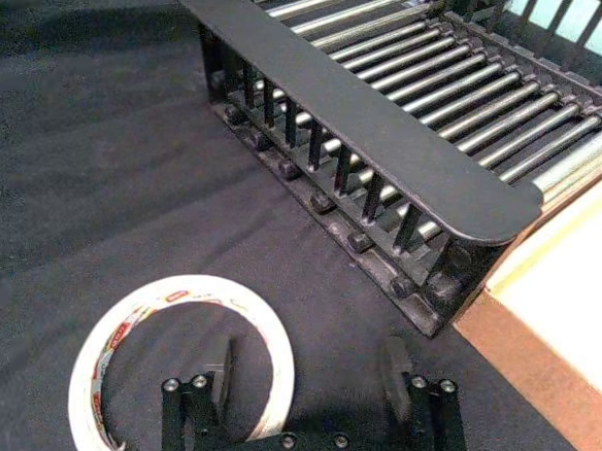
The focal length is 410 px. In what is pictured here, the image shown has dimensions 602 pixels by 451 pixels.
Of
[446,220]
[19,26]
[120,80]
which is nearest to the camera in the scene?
[446,220]

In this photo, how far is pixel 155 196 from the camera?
9.35 inches

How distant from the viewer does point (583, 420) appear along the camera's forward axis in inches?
6.06

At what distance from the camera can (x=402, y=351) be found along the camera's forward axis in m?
0.171

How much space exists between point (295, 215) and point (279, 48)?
0.292 ft

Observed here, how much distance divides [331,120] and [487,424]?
0.137 meters

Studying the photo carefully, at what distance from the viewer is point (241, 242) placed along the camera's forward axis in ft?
0.716

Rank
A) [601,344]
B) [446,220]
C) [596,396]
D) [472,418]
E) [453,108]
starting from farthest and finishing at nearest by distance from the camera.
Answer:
[453,108] > [601,344] > [472,418] > [596,396] > [446,220]

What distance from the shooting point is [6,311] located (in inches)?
7.44

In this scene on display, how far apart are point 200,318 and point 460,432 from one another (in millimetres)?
117

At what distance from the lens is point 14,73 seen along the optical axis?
318mm

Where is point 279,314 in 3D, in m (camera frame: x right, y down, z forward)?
(-0.010, 0.042, 0.193)

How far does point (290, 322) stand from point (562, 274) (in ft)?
0.466

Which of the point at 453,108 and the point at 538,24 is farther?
the point at 538,24

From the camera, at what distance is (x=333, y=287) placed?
0.203 m

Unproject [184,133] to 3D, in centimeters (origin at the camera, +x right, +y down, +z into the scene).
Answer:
(-8.0, -6.3, 27.5)

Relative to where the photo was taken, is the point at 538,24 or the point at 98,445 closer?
the point at 98,445

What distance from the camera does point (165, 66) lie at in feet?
1.074

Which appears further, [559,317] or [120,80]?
[120,80]

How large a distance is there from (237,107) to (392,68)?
0.131 m

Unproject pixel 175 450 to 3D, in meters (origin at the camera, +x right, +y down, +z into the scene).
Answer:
(-0.042, 0.075, 0.133)

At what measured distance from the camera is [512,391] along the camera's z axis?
0.174 m

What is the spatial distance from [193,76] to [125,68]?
5.9 centimetres
